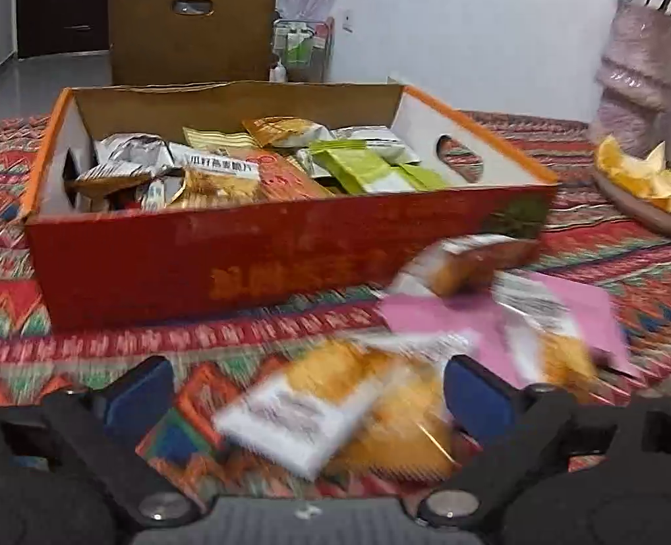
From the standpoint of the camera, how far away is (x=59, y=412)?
0.082 meters

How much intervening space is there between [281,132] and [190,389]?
0.248m

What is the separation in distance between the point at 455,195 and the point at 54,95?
10.889 ft

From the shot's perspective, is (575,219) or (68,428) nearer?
(68,428)

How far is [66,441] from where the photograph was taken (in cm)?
7.3

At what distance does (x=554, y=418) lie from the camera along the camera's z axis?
3.38 inches

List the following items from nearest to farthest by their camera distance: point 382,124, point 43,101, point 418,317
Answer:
1. point 418,317
2. point 382,124
3. point 43,101

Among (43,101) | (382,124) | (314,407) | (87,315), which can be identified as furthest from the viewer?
(43,101)

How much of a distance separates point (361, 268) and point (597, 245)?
249mm

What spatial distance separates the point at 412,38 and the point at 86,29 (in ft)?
12.108

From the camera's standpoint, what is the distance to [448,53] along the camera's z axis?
1.227m

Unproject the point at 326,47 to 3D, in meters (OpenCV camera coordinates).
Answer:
(-0.030, -0.925, 1.886)

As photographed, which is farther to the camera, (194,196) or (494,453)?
(194,196)

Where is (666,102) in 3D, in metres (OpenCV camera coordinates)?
(0.494, -0.240, 0.576)

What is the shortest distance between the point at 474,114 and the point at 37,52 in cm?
446.1

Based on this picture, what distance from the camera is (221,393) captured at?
0.220 metres

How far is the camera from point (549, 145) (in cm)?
61.8

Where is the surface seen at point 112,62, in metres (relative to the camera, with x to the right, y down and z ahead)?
(-0.489, -0.459, 0.932)

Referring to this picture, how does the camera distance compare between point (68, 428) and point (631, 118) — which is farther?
point (631, 118)

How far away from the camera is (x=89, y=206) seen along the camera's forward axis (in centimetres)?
30.0

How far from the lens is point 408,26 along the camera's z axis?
1379 mm

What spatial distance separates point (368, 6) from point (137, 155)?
1523 mm

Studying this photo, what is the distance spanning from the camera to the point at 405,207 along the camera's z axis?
263mm
